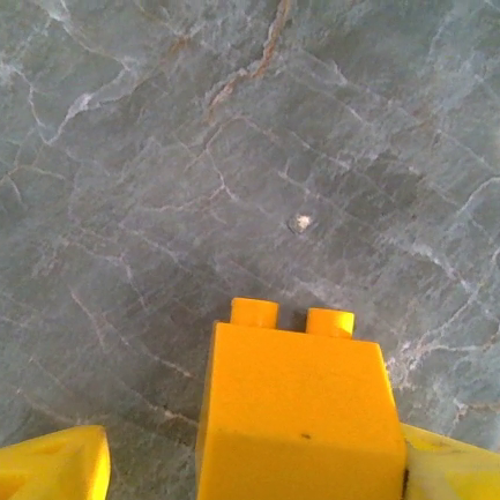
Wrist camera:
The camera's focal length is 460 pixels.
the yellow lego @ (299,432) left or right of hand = right
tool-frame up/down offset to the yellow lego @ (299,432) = 0.7 inches up
